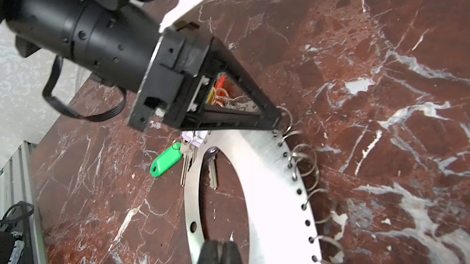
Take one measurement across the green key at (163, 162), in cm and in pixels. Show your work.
Actual size ≈ 4.6 cm
Opposite edges: (150, 173), (180, 148)
Apparent size = √((180 − 150)² + (173 − 148)²) = 39 px
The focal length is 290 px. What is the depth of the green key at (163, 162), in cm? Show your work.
Distance = focal length × actual size / apparent size = 290 × 4.6 / 39 = 34.2 cm
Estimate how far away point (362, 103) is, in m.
0.223
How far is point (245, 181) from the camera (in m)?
0.246
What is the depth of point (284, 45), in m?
0.310
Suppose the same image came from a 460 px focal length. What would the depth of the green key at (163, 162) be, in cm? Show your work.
Distance = focal length × actual size / apparent size = 460 × 4.6 / 39 = 54.3 cm
